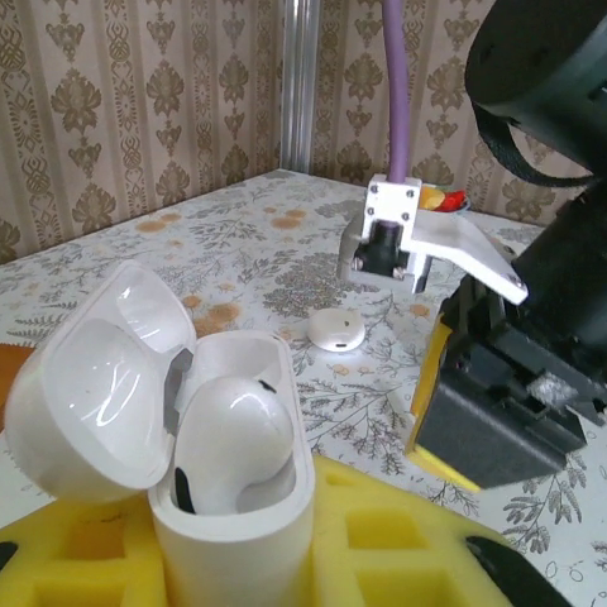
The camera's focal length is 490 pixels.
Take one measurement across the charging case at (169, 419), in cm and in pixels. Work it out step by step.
Actual size ≈ 4.1 cm
Endpoints: (59, 325), (310, 541)
Size in the image = √((310 − 59)² + (541 − 325)²) = 331 px
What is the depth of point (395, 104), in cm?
18.9
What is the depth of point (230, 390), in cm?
6.0
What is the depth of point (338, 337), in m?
0.41
